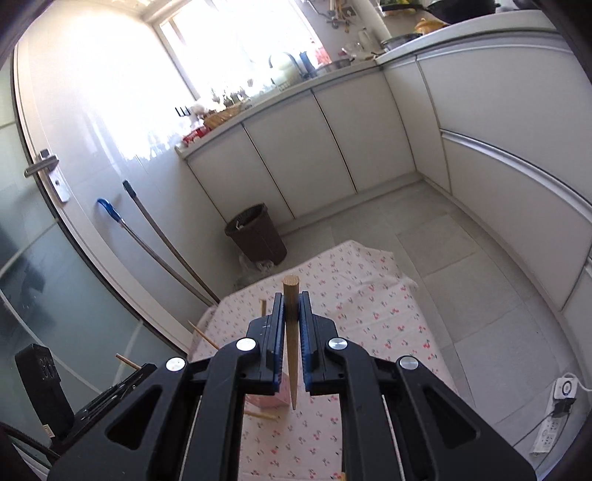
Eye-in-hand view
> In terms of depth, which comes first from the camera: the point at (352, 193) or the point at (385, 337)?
the point at (385, 337)
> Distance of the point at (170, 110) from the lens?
around 1140 millimeters
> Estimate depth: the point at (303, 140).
around 1116 millimeters
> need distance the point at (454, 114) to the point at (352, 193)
around 791 millimeters
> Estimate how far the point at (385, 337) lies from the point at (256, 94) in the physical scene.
around 1749 millimeters
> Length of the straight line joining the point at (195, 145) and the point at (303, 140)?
around 596 millimeters
